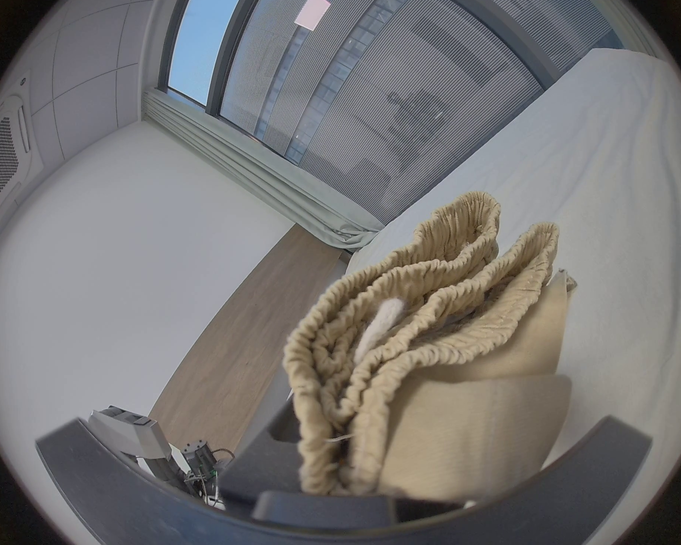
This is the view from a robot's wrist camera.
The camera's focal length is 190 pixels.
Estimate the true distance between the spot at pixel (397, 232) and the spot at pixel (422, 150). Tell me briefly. 49.3 cm or so.
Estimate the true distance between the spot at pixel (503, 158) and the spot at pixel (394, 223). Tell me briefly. 65.6 cm or so.
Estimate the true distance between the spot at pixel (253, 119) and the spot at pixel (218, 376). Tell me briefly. 157.1 cm or so.
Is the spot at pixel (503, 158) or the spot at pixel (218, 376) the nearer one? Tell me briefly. Should be the spot at pixel (503, 158).
